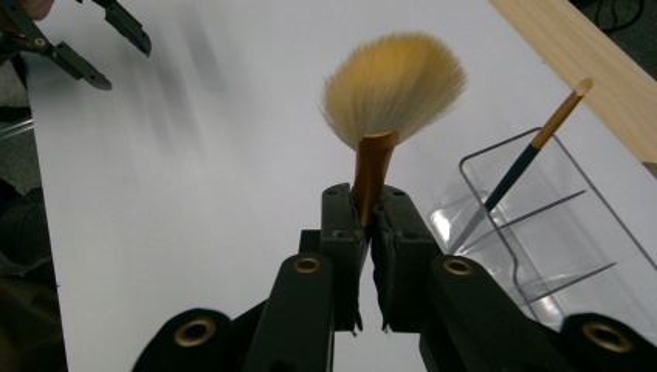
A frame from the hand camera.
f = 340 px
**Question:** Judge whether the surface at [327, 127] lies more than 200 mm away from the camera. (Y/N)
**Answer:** Y

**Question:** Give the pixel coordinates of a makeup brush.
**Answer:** [395, 86]

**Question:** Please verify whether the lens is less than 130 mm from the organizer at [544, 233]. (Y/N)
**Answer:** N

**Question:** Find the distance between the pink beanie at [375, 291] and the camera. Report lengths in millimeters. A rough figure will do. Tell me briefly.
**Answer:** I don't see any pink beanie in this image.

